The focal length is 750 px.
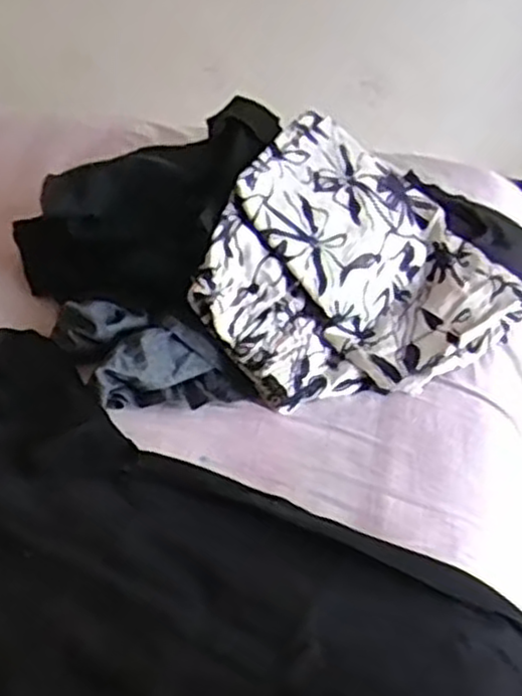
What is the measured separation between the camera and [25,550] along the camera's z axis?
0.547 meters

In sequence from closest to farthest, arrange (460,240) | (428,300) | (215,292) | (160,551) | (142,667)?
1. (142,667)
2. (160,551)
3. (215,292)
4. (428,300)
5. (460,240)

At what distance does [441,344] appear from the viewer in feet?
2.435

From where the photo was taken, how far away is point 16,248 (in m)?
0.806

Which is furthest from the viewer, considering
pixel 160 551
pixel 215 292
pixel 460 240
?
pixel 460 240

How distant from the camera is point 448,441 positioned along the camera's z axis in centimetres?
68.7

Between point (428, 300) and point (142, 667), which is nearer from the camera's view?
point (142, 667)

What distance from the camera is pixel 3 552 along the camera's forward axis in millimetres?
545

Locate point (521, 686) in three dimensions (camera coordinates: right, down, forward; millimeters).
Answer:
(187, 246, 545)

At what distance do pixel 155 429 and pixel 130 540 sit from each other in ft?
0.386

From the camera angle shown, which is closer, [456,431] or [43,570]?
[43,570]

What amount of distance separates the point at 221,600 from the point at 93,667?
0.107 metres

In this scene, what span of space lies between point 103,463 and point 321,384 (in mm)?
217

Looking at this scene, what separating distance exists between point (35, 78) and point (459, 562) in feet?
5.701

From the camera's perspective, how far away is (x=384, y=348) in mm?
736

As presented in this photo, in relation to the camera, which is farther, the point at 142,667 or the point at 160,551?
the point at 160,551

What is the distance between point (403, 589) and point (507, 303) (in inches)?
13.07

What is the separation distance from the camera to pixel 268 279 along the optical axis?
0.699m

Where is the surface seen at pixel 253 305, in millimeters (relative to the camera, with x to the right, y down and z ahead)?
(-9, -36, 699)

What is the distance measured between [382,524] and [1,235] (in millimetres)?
522

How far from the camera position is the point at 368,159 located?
81.7cm

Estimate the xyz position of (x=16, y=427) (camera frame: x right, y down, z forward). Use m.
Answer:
(-0.214, 0.069, 0.627)

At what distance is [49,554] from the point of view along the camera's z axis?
54.5 cm
